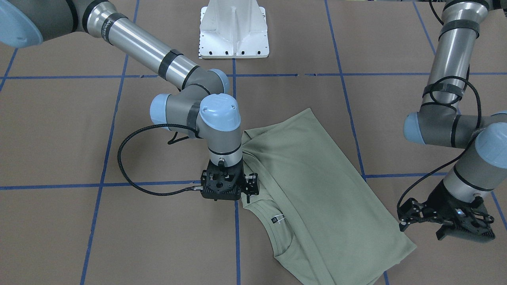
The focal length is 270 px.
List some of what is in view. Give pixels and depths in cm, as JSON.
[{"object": "white pedestal base", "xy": [229, 28], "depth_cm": 98.4}]
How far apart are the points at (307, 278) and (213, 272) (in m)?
0.252
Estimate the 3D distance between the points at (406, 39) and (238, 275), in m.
1.097
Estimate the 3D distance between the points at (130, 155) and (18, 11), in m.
0.443
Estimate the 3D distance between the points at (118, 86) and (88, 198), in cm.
39.8
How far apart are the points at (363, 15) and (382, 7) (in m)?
0.105
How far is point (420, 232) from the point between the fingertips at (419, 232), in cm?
14.2
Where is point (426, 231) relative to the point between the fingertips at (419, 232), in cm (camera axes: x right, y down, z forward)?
9.1, 3.4, 11.7
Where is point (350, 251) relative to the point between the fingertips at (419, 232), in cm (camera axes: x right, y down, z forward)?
-14.4, 7.6, 7.5
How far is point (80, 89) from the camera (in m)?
0.946
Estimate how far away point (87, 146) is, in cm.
85.5
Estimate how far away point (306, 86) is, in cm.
99.8
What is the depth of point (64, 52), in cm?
101.1
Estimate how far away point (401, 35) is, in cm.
112.5
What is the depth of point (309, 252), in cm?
74.7
